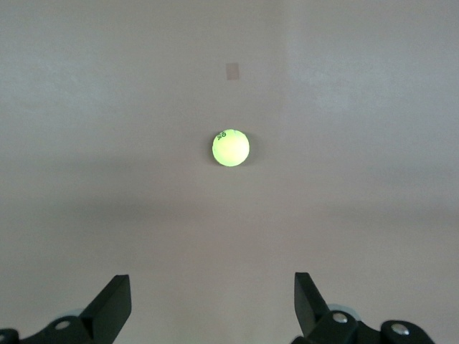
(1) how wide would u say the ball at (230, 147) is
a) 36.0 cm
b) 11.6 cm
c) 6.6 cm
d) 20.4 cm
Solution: c)
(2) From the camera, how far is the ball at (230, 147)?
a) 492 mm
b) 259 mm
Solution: a)
